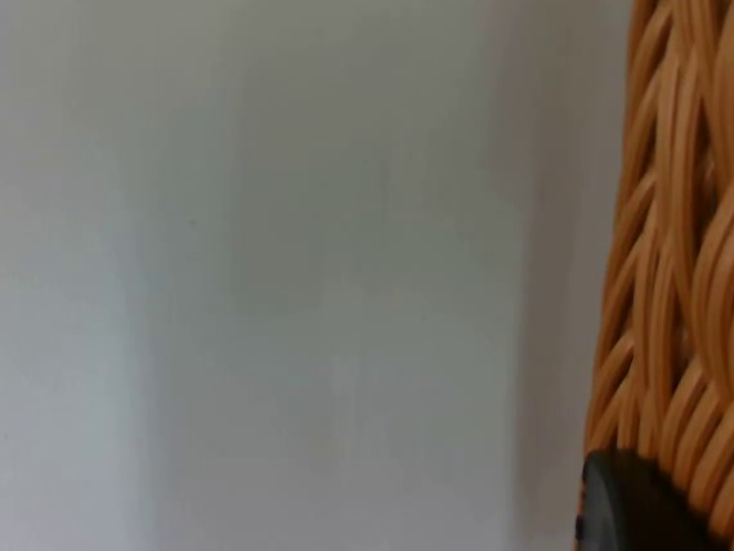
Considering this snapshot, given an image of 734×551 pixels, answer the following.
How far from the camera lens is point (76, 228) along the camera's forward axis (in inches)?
6.70

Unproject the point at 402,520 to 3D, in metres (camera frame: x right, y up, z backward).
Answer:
(0.010, -0.068, -0.219)

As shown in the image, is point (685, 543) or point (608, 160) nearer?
point (685, 543)

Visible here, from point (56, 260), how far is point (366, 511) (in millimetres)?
104

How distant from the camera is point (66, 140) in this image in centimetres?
16.6

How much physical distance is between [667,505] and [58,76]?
139 mm

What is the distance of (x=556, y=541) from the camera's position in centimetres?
24.1

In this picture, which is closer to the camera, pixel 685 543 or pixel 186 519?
pixel 685 543

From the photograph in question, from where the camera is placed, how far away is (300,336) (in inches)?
7.70

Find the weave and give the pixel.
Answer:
[685,287]

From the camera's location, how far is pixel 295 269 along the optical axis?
191mm

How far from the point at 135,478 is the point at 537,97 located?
13.8cm

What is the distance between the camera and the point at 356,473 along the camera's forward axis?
21.0 cm

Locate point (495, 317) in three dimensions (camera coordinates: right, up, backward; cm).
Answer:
(3.5, -1.2, -21.7)

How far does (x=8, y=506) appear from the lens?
0.179 metres

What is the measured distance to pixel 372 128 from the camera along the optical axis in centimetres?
19.1

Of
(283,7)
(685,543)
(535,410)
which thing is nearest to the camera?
(685,543)
